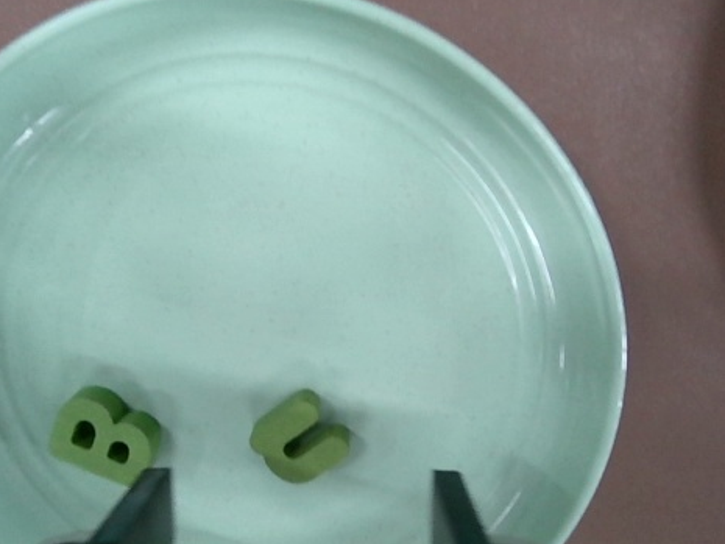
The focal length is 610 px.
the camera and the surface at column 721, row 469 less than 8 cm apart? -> no
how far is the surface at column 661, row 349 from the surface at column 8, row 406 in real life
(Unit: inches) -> 7.8 in
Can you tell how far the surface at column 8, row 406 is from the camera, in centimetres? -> 17.8 cm
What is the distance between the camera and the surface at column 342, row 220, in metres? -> 0.168 m
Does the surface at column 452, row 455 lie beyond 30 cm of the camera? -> no
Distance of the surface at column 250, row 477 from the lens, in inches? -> 7.4 in
